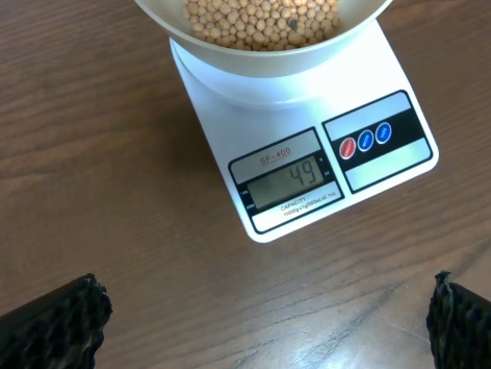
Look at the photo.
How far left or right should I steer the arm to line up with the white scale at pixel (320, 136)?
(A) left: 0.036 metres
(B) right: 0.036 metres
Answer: B
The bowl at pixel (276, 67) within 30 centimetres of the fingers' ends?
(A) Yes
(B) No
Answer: A
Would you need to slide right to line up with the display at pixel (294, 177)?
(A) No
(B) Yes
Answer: B
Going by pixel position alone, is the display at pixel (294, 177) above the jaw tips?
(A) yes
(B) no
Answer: A
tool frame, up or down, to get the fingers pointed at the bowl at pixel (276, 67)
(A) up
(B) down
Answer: A
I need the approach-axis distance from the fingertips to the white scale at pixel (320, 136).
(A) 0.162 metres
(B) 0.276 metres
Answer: A
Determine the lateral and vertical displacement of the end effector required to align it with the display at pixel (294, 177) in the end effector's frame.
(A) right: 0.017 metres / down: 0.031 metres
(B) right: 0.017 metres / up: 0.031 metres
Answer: A
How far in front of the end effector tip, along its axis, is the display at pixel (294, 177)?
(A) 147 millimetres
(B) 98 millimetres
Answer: A
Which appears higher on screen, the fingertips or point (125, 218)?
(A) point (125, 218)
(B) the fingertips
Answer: A
